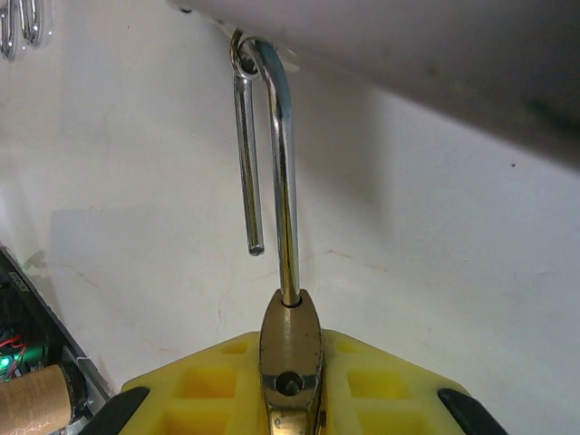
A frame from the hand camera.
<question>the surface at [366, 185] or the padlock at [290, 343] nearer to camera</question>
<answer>The padlock at [290, 343], I think.</answer>
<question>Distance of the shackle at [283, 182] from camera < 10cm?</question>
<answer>yes</answer>
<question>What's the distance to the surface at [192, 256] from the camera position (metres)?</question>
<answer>Estimated at 0.161m.</answer>
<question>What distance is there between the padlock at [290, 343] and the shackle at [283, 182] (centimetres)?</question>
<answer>About 3.3cm.</answer>
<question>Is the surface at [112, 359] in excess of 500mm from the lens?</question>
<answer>no</answer>
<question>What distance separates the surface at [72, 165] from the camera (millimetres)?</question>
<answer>Estimated at 243mm.</answer>
